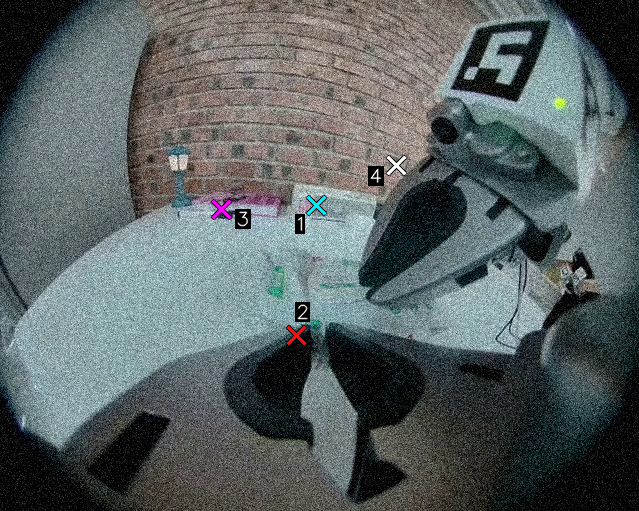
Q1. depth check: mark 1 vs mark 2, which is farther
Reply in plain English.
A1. Looks like mark 1.

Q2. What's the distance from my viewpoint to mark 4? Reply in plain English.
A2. Roughly 50.3 centimeters from the viewpoint.

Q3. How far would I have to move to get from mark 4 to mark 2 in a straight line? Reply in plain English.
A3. My estimate is 65.8 centimeters.

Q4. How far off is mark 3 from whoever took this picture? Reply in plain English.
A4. Its depth is about 33.3 centimeters.

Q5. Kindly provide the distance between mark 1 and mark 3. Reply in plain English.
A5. It's about 24.6 centimeters.

